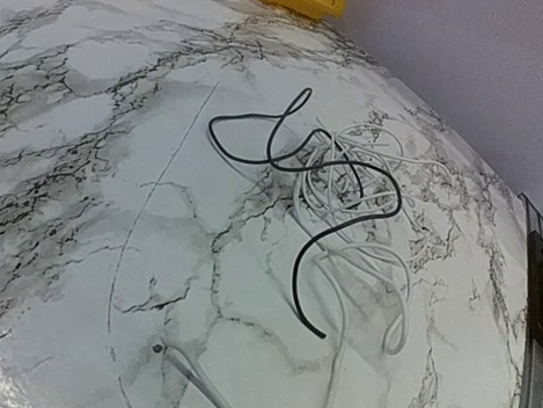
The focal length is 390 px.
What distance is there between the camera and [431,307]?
0.209 m

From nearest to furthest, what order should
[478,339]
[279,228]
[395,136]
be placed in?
[279,228] → [478,339] → [395,136]

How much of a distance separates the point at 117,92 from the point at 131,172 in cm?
6.2

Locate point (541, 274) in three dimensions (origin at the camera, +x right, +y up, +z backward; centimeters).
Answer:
(27.0, -6.4, -32.2)

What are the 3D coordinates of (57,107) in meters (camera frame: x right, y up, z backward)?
(-0.106, 0.050, -0.171)

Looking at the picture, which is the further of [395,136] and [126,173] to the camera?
[395,136]

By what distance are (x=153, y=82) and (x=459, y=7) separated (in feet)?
1.503

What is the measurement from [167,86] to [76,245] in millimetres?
127

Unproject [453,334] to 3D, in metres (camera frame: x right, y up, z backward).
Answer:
(0.108, -0.075, -0.205)

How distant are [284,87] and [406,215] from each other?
0.439 feet

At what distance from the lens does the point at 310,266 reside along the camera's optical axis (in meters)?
0.184

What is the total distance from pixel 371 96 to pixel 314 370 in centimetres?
31.0

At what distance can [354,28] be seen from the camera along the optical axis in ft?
1.818

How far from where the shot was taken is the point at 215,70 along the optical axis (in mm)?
266

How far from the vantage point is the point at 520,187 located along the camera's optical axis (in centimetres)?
50.7

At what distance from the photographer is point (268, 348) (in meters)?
0.143

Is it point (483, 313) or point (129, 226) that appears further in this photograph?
point (483, 313)

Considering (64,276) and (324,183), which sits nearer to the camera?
(64,276)

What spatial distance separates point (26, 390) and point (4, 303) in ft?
0.099

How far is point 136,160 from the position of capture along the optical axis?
0.571 feet

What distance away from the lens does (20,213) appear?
12.8 cm

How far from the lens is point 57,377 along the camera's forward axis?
0.326 ft

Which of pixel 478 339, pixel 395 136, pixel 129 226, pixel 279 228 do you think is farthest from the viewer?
pixel 395 136
